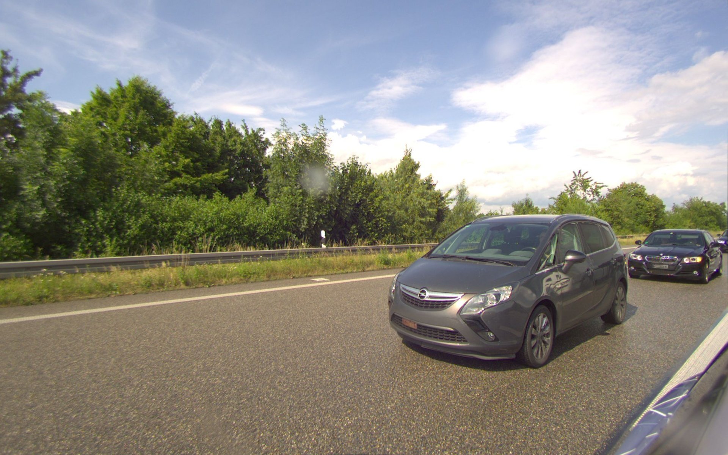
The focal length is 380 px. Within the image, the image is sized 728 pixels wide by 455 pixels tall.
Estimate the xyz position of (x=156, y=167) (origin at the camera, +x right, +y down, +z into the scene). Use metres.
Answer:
(-8.59, -2.27, 15.95)

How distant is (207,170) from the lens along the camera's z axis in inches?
772

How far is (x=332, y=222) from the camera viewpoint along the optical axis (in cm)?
1852

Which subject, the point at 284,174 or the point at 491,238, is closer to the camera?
the point at 491,238

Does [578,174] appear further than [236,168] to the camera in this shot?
Yes

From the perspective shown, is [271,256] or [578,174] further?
[578,174]

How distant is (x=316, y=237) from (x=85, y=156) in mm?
8405

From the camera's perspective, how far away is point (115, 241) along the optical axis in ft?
35.8

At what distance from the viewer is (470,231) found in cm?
579

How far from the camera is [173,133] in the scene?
17.1 m

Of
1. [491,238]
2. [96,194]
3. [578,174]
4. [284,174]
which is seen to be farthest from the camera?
[578,174]

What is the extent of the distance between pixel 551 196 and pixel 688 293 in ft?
158

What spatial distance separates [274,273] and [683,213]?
268 ft

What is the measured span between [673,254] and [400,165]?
1524 cm

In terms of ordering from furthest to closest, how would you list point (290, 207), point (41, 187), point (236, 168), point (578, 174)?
point (578, 174)
point (236, 168)
point (290, 207)
point (41, 187)

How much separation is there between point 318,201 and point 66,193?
809cm

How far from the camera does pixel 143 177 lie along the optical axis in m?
13.1

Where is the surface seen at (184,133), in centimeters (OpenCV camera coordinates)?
(-823, -407, 1773)

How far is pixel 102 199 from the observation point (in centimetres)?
1207

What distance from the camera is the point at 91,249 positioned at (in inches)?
421

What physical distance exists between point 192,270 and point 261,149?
1487cm

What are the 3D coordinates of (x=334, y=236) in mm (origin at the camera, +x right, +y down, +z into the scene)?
(-1073, 548, 16516)

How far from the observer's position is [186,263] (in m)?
9.71
